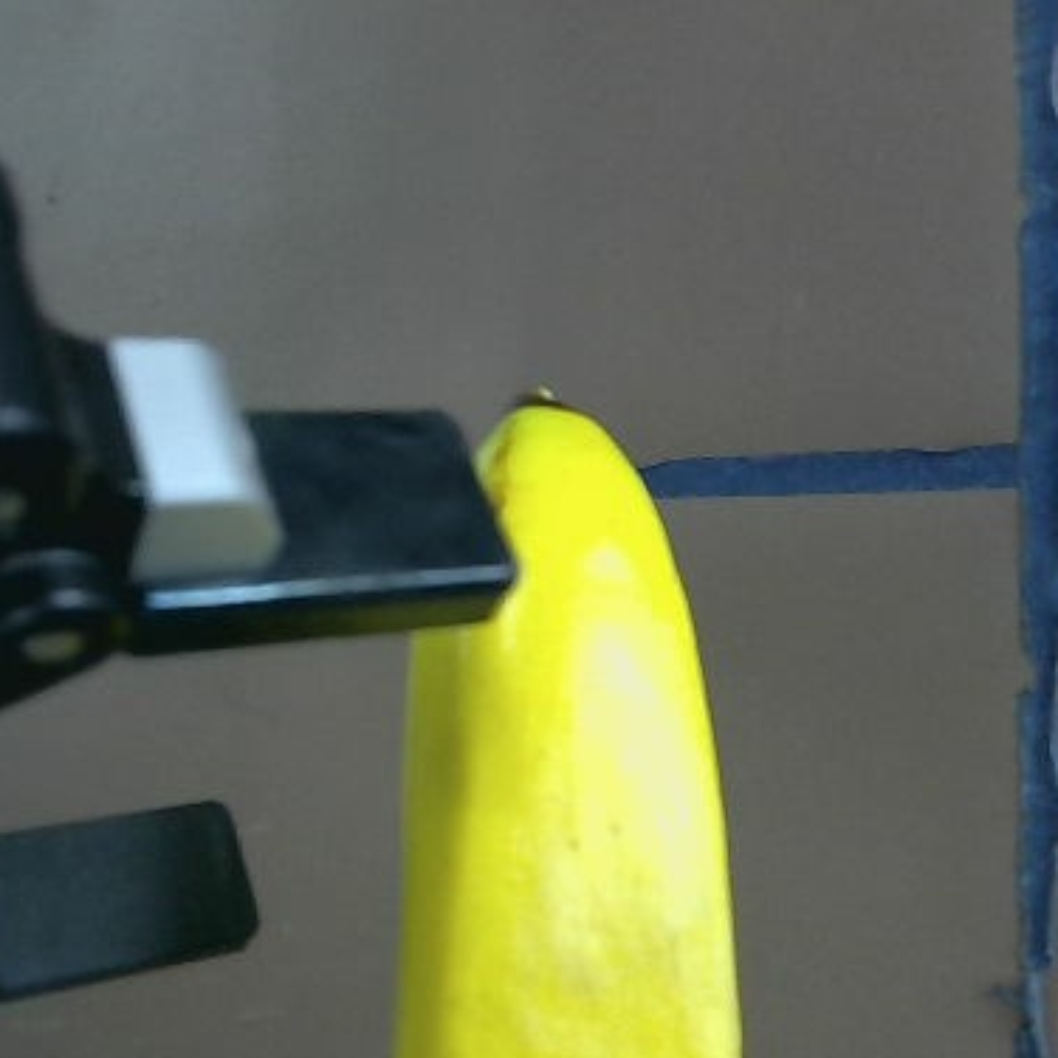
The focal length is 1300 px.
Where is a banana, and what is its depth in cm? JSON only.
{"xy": [568, 1014], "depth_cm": 11.2}
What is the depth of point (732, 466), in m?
0.312
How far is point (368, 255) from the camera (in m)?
0.383
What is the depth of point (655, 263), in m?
0.334
